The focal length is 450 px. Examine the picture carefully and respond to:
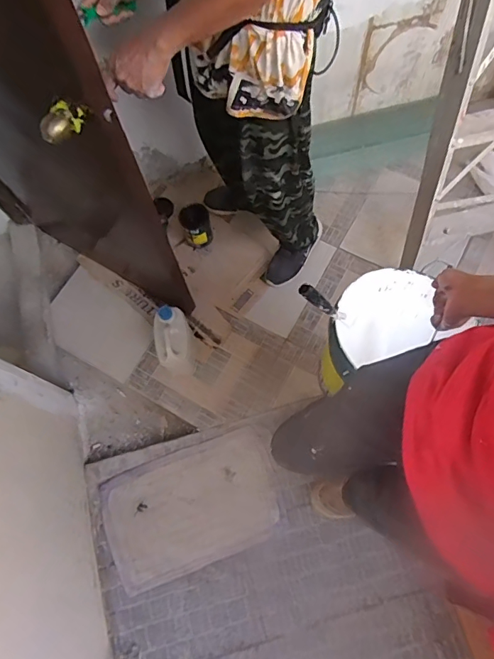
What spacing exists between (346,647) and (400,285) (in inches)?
41.60

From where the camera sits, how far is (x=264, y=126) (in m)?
0.997

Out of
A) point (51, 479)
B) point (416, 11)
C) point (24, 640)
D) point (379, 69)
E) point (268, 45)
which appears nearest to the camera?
point (268, 45)

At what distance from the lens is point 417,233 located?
1497 millimetres

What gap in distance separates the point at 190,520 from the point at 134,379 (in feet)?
1.665

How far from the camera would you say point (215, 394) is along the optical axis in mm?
1564

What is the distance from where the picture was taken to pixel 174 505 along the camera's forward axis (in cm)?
145.1

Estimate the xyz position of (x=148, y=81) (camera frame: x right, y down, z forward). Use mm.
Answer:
(-167, -422, 771)

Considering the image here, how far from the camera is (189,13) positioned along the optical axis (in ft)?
2.215

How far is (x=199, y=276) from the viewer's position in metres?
1.725

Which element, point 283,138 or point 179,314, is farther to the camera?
point 179,314

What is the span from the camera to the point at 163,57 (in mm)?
736

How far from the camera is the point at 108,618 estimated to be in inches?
52.49

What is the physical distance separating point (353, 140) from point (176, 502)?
1.521 meters

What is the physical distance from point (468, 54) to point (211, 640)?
65.40 inches

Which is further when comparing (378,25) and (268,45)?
(378,25)

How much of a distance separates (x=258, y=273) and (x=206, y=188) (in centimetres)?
45.6

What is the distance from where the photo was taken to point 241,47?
853 mm

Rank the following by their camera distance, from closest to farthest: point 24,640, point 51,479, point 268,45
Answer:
point 268,45, point 24,640, point 51,479

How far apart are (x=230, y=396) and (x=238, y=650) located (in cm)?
74.3

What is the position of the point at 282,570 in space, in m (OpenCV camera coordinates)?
(0.107, 0.735, 1.382)

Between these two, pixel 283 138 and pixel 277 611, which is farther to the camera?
pixel 277 611

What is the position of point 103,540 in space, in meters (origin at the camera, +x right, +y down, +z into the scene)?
(-0.448, 0.659, 1.418)
